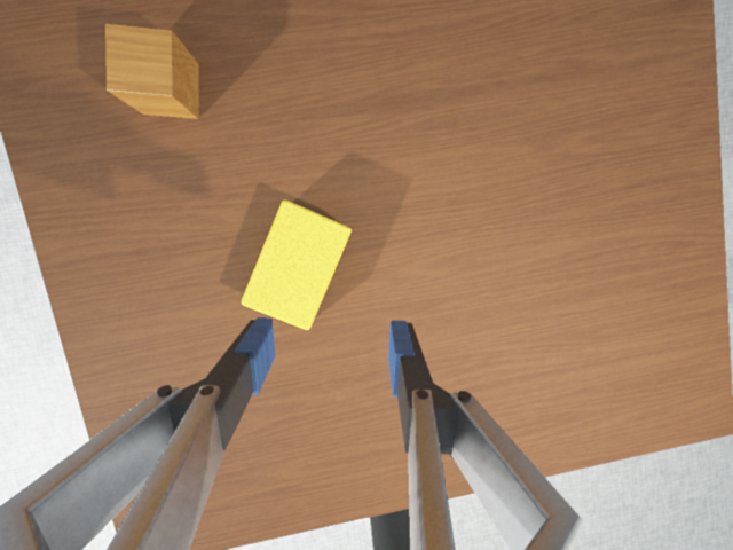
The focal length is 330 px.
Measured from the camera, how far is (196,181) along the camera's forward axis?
32.9 centimetres

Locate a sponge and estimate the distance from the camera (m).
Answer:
(296, 265), 0.310 m

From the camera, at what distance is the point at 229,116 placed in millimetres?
325

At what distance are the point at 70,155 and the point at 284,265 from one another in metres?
0.24

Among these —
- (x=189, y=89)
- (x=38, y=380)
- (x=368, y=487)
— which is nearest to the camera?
(x=189, y=89)

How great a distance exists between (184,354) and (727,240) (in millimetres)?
1581

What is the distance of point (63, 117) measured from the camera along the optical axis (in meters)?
0.31

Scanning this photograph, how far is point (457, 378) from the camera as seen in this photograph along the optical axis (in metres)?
0.37

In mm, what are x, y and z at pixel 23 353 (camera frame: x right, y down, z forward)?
(-986, 225, 934)

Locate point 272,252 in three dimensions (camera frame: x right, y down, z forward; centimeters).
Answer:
(-8.9, -2.1, 30.7)

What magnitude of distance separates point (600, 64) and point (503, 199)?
177mm

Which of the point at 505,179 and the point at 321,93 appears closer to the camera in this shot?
the point at 321,93

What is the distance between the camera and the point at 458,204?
0.35 meters

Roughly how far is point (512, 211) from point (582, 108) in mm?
133

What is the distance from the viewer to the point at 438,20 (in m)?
0.33

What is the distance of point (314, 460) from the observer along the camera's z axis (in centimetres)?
36.8

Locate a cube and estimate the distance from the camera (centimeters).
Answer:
(151, 71), 26.9 centimeters

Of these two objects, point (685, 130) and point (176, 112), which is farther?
point (685, 130)

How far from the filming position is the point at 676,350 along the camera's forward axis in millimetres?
391
